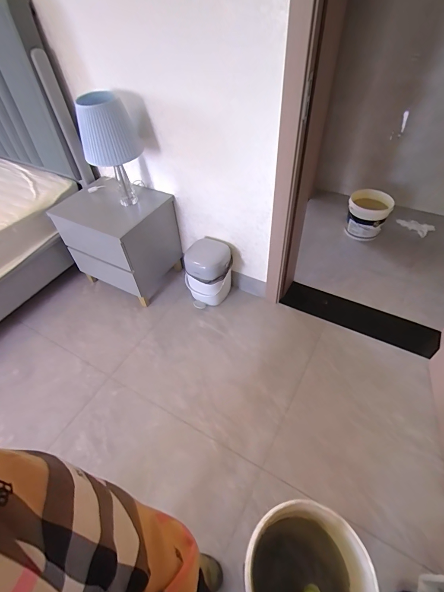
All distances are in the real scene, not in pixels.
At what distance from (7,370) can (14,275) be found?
49.0 cm

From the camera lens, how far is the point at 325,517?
80.7 cm

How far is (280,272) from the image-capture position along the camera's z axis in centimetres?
160.1

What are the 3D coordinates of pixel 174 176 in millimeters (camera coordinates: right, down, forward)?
(-239, -600, 1514)

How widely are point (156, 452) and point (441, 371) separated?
1264mm

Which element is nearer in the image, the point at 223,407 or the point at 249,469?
the point at 249,469

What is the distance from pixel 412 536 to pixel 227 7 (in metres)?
1.816

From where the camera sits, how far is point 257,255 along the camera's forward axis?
153.5cm

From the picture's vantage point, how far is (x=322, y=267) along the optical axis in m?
1.862

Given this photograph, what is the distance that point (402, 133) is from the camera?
2.068 metres

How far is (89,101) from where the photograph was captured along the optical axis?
121.0 centimetres

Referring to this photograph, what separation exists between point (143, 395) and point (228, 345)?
476 mm

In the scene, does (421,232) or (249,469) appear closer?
(249,469)

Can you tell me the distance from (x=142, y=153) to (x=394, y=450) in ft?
5.444

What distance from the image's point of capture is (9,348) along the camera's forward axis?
5.136 ft

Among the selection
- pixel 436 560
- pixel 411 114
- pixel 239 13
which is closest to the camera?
pixel 239 13

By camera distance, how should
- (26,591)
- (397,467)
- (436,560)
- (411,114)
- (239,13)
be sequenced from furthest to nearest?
(411,114)
(397,467)
(436,560)
(239,13)
(26,591)

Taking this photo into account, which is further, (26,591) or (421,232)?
(421,232)

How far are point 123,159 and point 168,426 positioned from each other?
3.873 ft

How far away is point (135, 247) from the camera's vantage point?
59.72 inches

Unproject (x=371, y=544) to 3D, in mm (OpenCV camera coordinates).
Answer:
(525, 871, 1060)

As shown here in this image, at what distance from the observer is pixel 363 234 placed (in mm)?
2016

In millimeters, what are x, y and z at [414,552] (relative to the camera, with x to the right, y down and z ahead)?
(652, 869, 1025)
